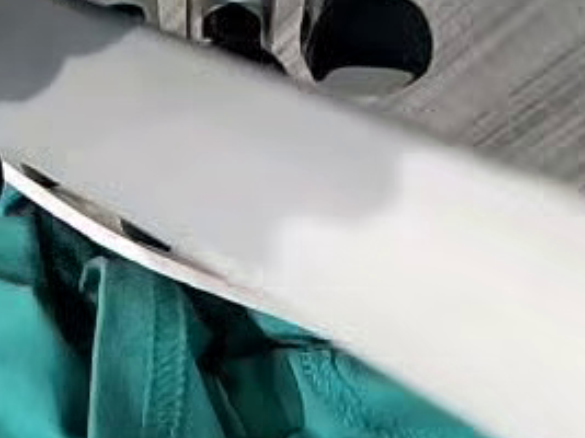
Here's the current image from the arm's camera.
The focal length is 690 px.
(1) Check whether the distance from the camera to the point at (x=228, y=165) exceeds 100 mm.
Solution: Nope
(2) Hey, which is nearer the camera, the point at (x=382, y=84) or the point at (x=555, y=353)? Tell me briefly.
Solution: the point at (x=555, y=353)
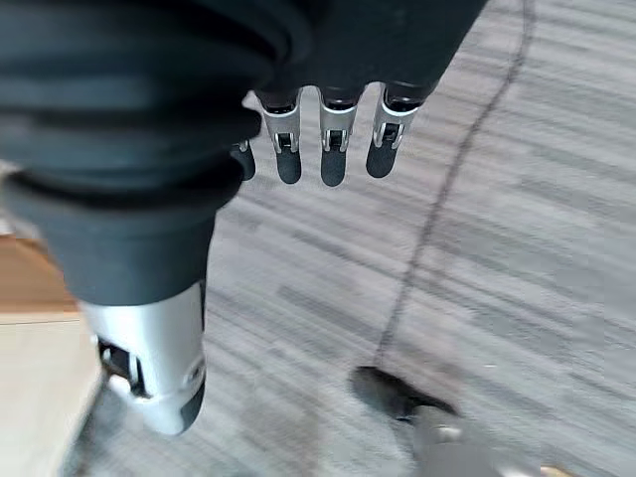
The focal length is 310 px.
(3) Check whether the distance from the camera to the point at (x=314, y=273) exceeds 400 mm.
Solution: Yep
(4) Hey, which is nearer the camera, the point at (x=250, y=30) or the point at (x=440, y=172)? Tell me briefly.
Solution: the point at (x=250, y=30)
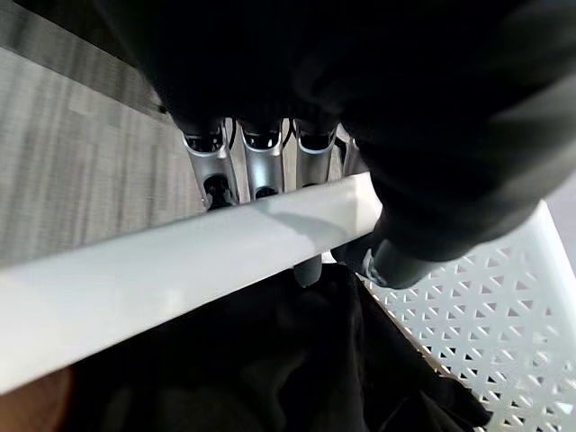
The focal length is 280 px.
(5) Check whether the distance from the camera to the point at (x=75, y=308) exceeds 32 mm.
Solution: Yep
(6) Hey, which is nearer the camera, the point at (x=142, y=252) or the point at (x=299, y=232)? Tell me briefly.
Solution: the point at (x=142, y=252)
